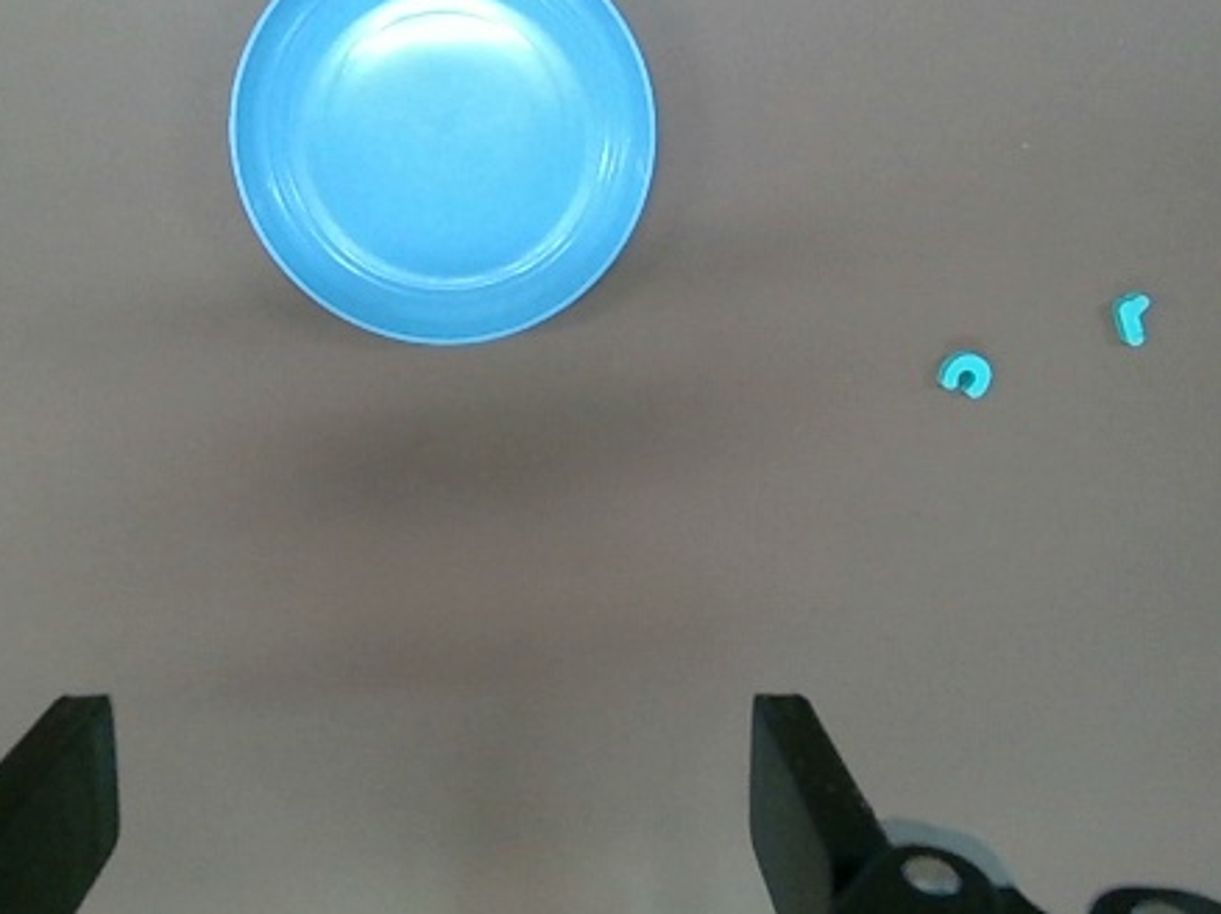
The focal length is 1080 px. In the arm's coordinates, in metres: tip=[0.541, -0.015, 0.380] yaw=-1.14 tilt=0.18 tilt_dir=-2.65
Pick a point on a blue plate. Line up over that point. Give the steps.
Blue plate: at (444, 124)
Spot straight below the gripper: (474, 232)
Error right in the image ≈ -0.013 m
Error up in the image ≈ 0.052 m
Image right, in the arm's axes = (cos(yaw), sin(yaw)) = (cos(-1.14), sin(-1.14)) = (0.418, -0.909)
Image up, in the arm's axes = (-sin(yaw), cos(yaw)) = (0.909, 0.418)
Move = error right * image right + error up * image up = -0.013 * (0.418, -0.909) + 0.052 * (0.909, 0.418) = (0.042, 0.034) m
New position = tip + move = (0.541, -0.015) + (0.042, 0.034) = (0.583, 0.019) m
Distance to move = sqrt(0.042^2 + 0.034^2) = 0.054 m
Lined up to begin with (within 0.02 m)? 0.054 >= 0.02, so no
